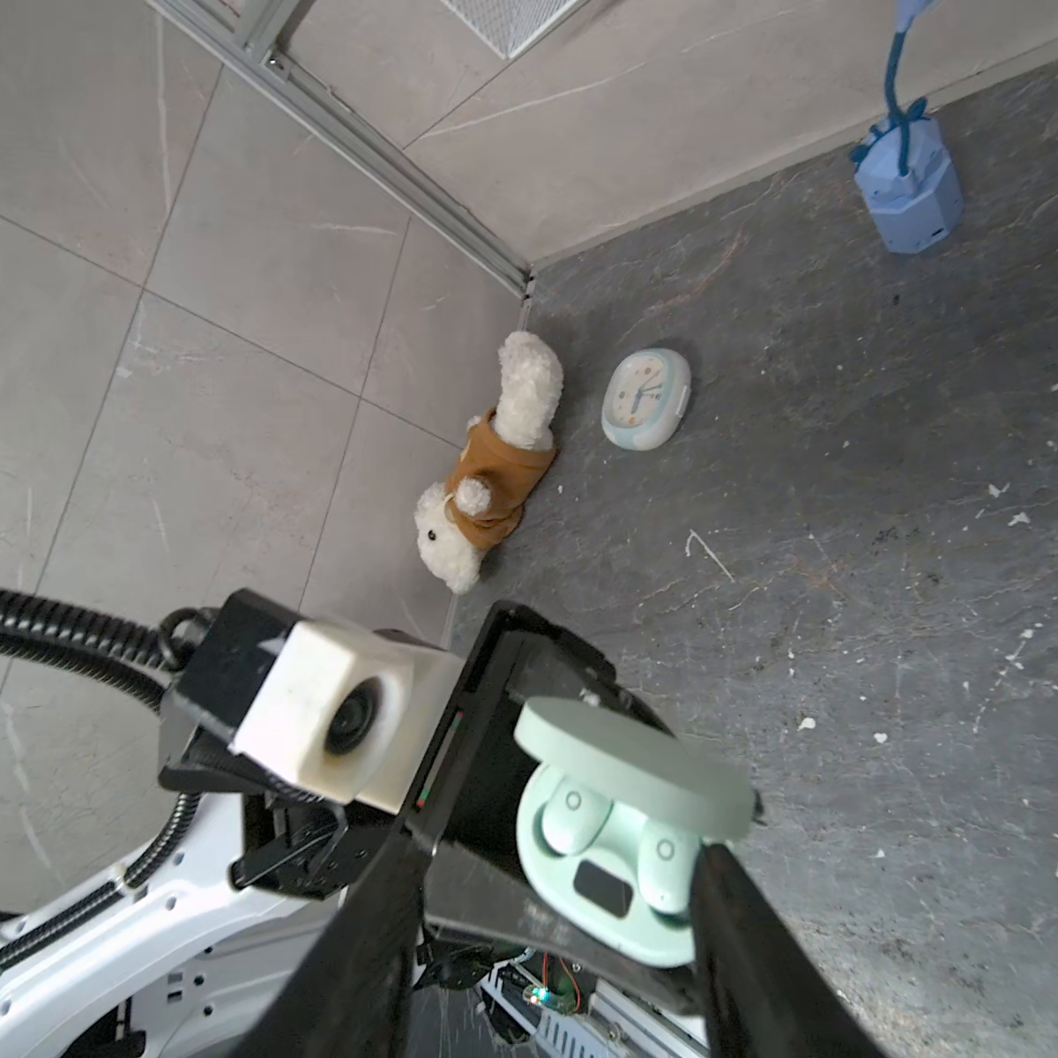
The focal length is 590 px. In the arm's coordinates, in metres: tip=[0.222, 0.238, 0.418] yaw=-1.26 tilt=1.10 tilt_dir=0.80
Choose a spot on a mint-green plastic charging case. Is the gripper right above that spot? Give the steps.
Mint-green plastic charging case: pixel (543, 880)
Spot straight below the gripper: (989, 833)
Offset right in the picture ≈ -0.050 m
Offset up in the picture ≈ -0.007 m
Picture right, in the arm's axes = (cos(yaw), sin(yaw)) = (cos(-1.26), sin(-1.26)) = (0.306, -0.952)
Picture up, in the arm's axes = (-sin(yaw), cos(yaw)) = (0.952, 0.306)
Move = offset right × picture right + offset up × picture up = -0.050 × (0.306, -0.952) + (-0.007) × (0.952, 0.306) = (-0.022, 0.045) m
Goal = tip + move = (0.222, 0.238) + (-0.022, 0.045) = (0.200, 0.283) m
Distance to move = √((-0.022)² + 0.045²) = 0.050 m
Lined up (within 0.02 m)? 0.050 ≥ 0.02, so no
